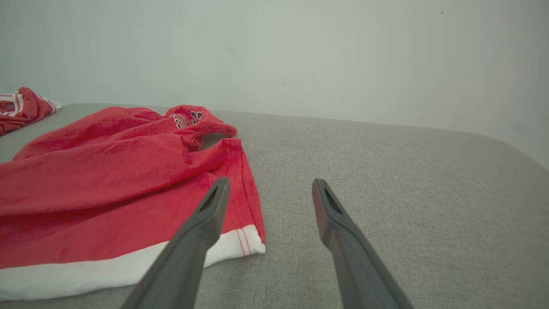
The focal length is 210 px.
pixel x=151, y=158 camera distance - 19.5 cm.
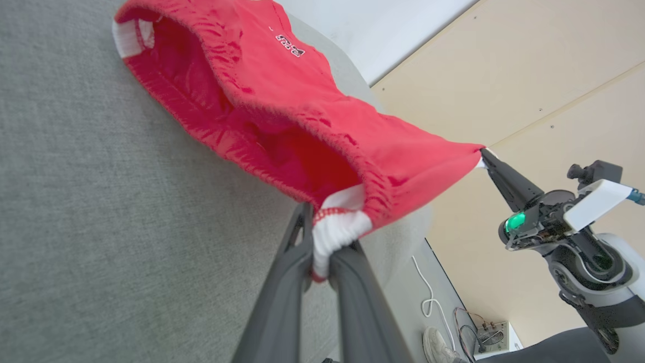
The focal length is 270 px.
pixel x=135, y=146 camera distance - 13.2 cm.
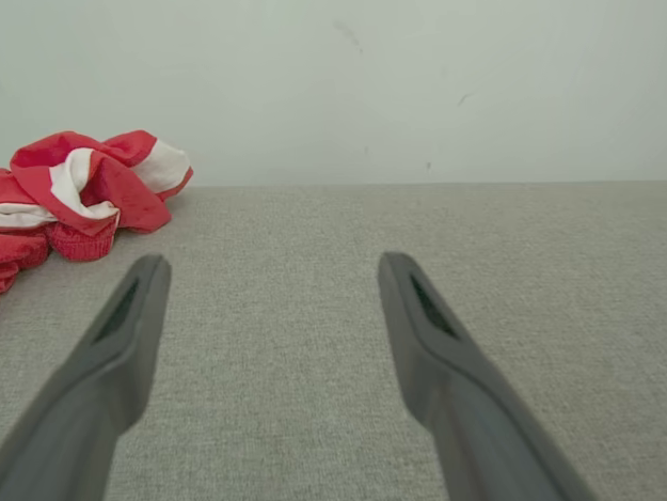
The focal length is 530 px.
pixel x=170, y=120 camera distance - 61.6 cm.
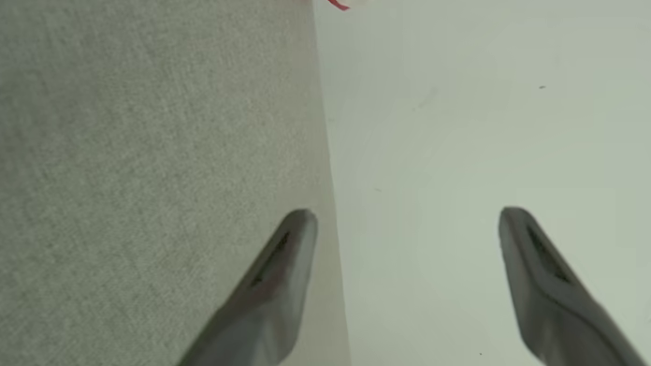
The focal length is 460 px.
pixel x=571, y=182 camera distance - 62.5 cm.
